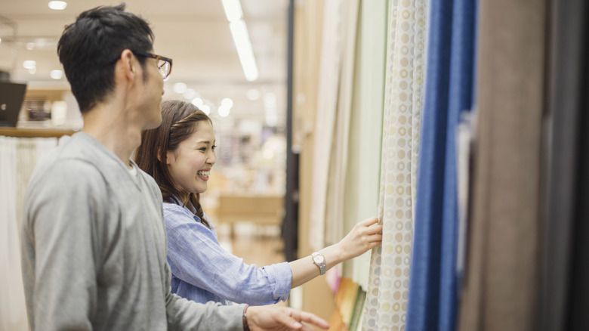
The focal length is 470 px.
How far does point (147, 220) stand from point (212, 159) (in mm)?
479

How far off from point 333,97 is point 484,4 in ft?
5.57

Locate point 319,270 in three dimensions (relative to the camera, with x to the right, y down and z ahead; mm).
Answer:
(79, 338, 1503)

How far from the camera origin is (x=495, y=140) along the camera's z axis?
0.84 m

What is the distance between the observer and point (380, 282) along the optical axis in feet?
4.45

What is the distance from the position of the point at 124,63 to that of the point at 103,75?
6 centimetres

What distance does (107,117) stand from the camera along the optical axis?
1.07 metres

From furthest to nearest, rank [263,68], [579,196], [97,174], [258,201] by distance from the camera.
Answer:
1. [263,68]
2. [258,201]
3. [97,174]
4. [579,196]

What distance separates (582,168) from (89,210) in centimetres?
92

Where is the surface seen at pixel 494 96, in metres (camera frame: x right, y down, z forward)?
(0.37, -0.13, 0.85)

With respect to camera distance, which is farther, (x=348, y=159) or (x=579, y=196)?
(x=348, y=159)

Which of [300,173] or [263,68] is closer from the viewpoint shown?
[300,173]

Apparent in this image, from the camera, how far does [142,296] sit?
104 cm

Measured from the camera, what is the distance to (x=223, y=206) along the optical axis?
9438 millimetres

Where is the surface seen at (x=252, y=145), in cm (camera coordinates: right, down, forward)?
(-141, -67, 1562)

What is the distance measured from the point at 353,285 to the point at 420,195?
1.23 metres

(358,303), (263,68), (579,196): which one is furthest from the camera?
(263,68)

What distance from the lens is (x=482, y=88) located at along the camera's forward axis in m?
0.86

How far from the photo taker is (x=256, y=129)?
16.5m

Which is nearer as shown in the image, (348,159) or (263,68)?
(348,159)

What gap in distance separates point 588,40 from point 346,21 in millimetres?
1715

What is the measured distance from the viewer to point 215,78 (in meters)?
13.1

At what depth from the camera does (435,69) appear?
1.09 metres
